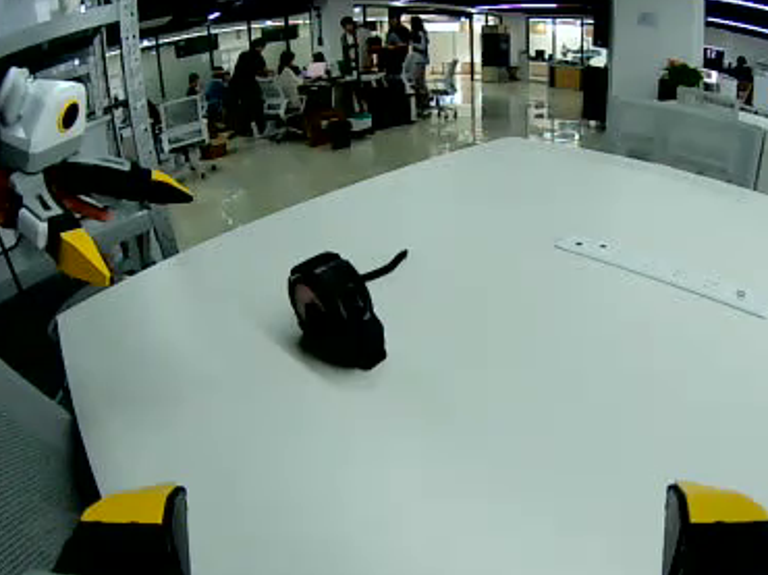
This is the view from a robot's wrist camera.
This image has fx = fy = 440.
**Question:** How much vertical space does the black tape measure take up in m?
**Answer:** As it sits, the black tape measure is 0.083 metres tall.

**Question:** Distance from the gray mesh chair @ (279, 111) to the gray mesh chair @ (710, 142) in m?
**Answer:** Between the gray mesh chair @ (710, 142) and the gray mesh chair @ (279, 111), the distance is 4.950 metres.

